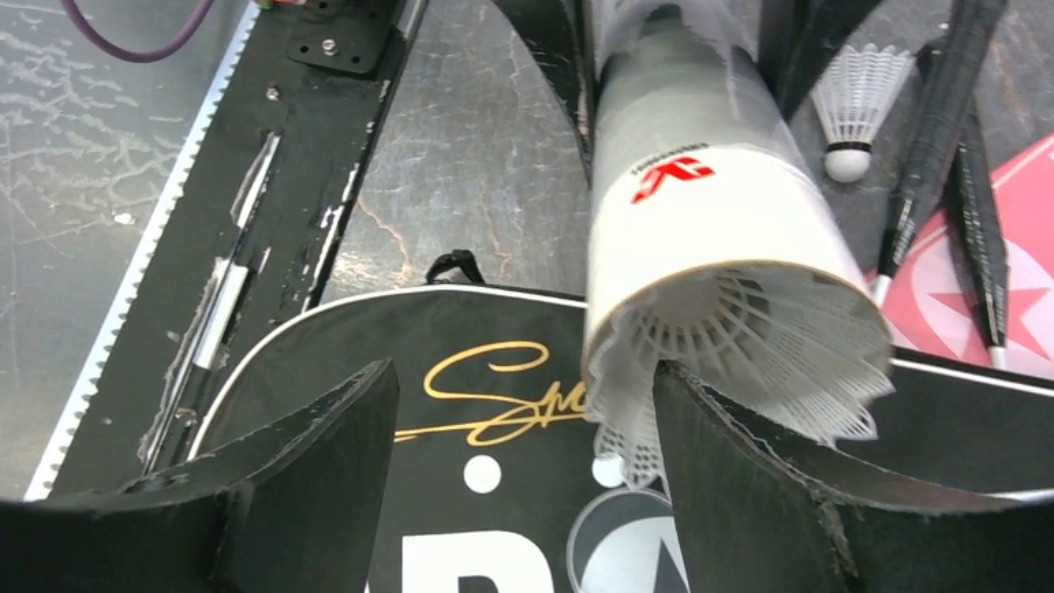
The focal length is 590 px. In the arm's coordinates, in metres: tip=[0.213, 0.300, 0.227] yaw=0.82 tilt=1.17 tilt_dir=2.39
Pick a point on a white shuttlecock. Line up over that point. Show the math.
White shuttlecock: at (864, 77)
Where the gripper would land: (525, 426)
Error right in the image: about 0.213 m
Error up in the image: about 0.214 m
Image right, in the arm's axes = (cos(yaw), sin(yaw)) = (cos(0.82), sin(0.82)) = (0.682, 0.731)
Image up, in the arm's axes = (-sin(yaw), cos(yaw)) = (-0.731, 0.682)
Move = error right * image right + error up * image up = 0.213 * (0.682, 0.731) + 0.214 * (-0.731, 0.682) = (-0.011, 0.302) m
Goal = tip + move = (0.213, 0.300) + (-0.011, 0.302) = (0.202, 0.602) m
Distance to move = sqrt((-0.011)^2 + 0.302^2) = 0.302 m
Lined up before the move (within 0.02 m)? 0.302 >= 0.02, so no
